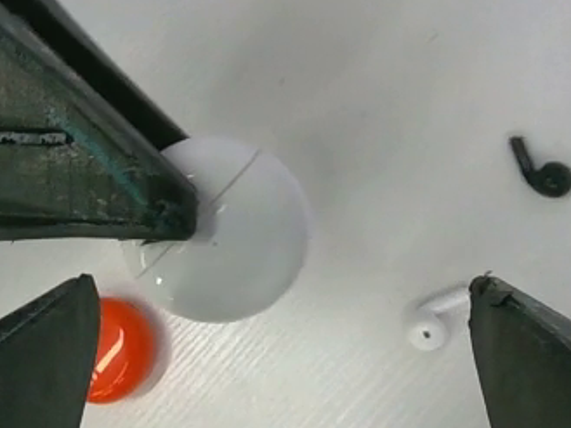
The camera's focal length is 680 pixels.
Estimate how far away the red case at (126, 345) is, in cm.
30.8
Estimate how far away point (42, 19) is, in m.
0.173
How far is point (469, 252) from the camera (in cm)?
29.0
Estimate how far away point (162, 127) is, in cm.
18.1
